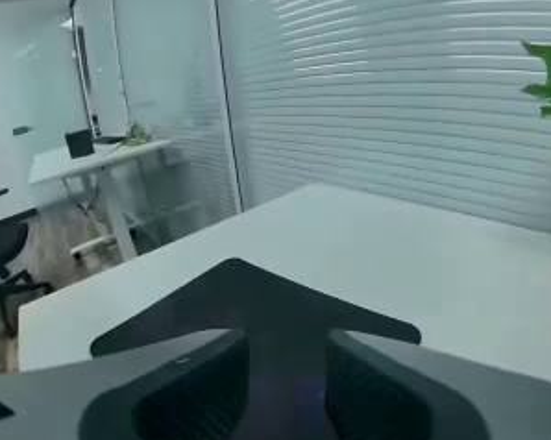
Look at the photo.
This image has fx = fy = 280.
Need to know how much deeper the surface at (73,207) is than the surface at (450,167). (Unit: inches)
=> 105.6 inches
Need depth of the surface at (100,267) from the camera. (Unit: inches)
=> 73.7 inches
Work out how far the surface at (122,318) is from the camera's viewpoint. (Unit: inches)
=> 12.0 inches
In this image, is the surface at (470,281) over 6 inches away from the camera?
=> yes
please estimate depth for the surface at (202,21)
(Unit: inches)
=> 30.2 inches
